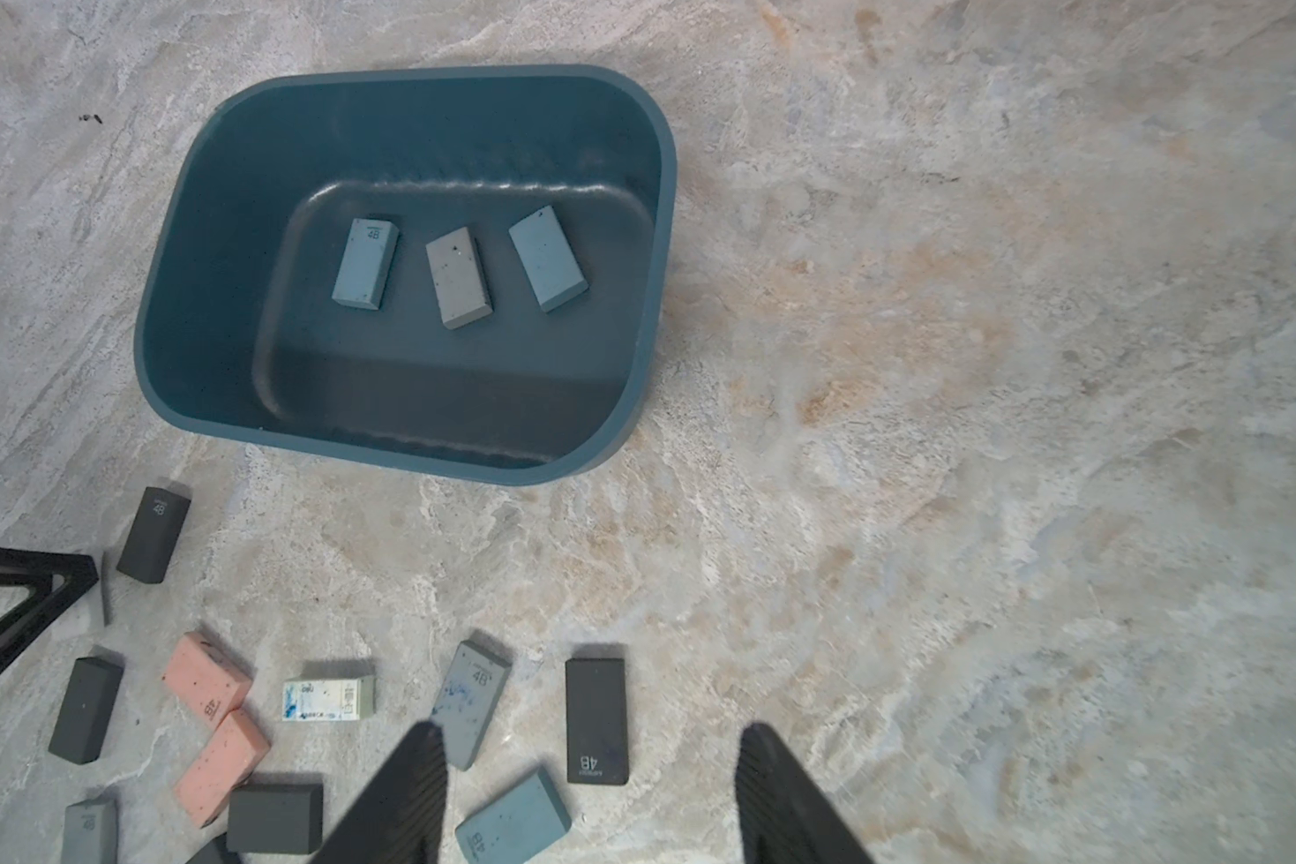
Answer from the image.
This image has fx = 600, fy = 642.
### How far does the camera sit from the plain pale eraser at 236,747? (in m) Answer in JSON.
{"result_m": 0.283}

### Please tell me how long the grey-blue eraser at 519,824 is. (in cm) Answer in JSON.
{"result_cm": 4.6}

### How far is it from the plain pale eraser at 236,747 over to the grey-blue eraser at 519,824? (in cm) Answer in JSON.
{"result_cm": 14.4}

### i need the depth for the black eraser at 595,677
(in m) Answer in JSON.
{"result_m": 0.251}

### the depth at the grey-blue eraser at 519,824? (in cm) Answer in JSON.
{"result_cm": 24.5}

